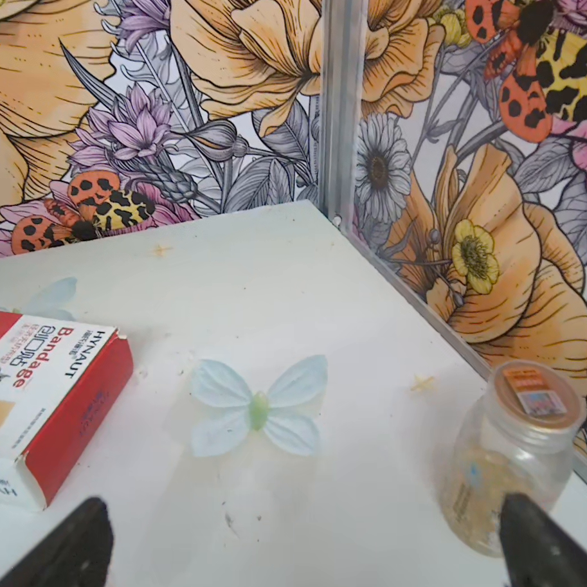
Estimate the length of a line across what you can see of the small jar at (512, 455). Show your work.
Physical size ≈ 10.2 cm
Edges: (468, 545), (555, 371)
Size in pixels = √((555 - 468)² + (545 - 371)²) = 195 px
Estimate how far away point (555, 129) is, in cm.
30.0
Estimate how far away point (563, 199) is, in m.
0.306
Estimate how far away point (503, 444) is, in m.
0.197
